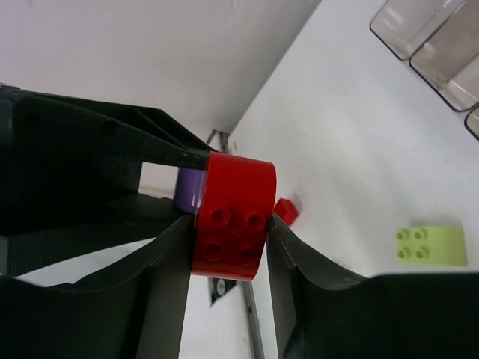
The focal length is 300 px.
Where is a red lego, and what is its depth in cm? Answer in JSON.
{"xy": [240, 186], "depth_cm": 13.6}
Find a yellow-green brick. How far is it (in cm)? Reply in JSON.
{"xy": [421, 244], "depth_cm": 25.2}
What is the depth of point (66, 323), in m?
0.043
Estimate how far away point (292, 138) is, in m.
0.481
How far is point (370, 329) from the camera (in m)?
0.039
